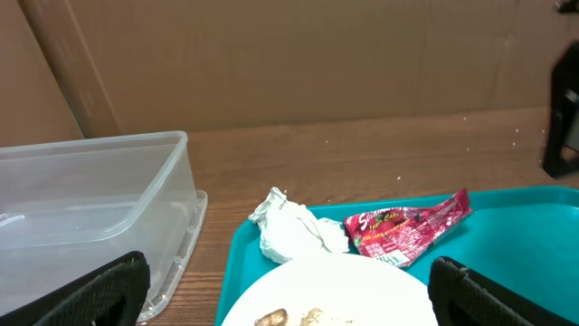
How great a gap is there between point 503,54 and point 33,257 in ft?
2.328

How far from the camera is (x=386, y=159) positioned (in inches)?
18.22

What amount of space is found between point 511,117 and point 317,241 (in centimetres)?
49.4

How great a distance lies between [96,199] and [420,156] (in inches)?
19.31

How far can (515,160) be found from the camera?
0.424m

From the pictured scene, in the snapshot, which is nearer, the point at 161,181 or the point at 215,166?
the point at 161,181

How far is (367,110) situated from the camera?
59.9cm

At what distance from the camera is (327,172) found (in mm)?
449

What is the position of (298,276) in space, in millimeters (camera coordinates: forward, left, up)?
(264, -7, -101)

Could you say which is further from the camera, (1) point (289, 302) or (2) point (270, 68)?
(2) point (270, 68)

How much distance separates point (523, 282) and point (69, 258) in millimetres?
380

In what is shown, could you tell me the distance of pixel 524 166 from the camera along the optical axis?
411 mm

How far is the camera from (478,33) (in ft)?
1.676

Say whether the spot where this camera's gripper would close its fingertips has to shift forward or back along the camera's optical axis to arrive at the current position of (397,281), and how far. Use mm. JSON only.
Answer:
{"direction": "forward", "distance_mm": 151}

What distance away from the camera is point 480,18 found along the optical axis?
499mm

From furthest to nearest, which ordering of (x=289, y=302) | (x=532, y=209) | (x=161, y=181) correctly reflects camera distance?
(x=532, y=209), (x=161, y=181), (x=289, y=302)

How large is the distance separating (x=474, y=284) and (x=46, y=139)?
2.430 feet

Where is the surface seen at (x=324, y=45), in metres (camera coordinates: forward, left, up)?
(0.539, -0.062, 0.218)

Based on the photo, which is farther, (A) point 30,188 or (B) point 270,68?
(B) point 270,68

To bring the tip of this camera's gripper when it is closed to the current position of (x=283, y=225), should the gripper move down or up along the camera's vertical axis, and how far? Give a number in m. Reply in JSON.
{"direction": "down", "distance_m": 0.027}

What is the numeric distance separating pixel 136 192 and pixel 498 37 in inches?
25.57

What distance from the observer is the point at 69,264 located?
0.228 metres

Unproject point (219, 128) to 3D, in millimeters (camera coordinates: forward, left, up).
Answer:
(643, 156, 78)

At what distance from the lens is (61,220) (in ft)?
1.330

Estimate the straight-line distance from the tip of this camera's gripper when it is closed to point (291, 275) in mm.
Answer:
182

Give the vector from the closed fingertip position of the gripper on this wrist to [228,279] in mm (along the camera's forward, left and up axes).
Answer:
(180, 57, -74)

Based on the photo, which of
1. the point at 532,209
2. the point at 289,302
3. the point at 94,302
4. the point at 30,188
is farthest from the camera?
the point at 30,188
